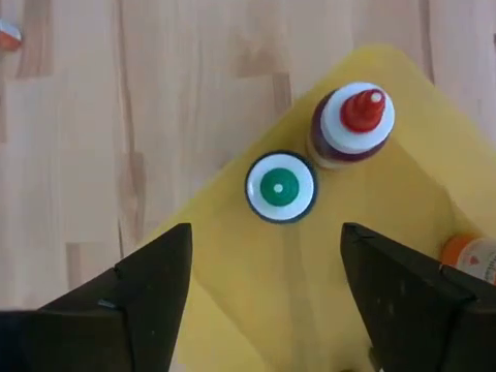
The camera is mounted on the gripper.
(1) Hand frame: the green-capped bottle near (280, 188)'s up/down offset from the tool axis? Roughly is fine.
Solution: Up: 7 mm.
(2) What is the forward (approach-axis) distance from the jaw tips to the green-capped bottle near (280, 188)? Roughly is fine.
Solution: About 29 mm.
